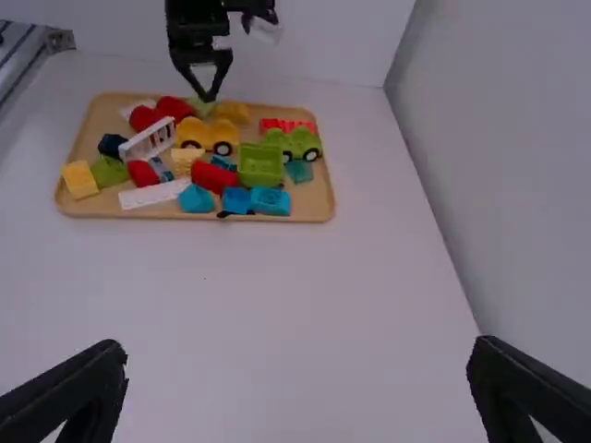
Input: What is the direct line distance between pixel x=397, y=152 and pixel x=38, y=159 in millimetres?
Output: 575 millimetres
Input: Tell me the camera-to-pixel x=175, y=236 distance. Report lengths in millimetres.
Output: 467 millimetres
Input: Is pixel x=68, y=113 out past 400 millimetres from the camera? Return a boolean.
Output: true
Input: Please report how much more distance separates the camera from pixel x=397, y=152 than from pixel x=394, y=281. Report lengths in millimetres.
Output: 180 millimetres
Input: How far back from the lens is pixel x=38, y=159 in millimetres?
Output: 504 millimetres
